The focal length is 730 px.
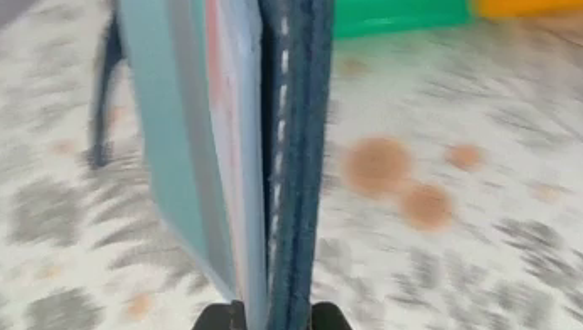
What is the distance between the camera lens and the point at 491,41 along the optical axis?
0.46 metres

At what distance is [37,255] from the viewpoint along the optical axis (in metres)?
0.50

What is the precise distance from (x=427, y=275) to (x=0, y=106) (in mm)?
377

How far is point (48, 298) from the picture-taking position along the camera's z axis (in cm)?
48.1

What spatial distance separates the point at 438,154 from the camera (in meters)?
0.43

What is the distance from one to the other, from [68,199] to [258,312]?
1.504 ft

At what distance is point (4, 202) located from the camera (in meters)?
0.53

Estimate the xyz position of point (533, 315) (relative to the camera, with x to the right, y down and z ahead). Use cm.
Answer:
(12.1, 7.5, 37.7)

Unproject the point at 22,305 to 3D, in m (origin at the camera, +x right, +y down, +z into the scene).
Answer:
(-0.179, 0.092, 0.485)

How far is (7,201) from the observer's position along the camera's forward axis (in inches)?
21.02

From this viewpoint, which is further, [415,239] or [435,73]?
[435,73]

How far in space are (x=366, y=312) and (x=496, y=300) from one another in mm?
69

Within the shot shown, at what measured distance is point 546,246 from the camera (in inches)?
15.33

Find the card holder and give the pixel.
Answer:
(295,96)

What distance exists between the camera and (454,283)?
39.7cm

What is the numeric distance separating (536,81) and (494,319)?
0.473 feet
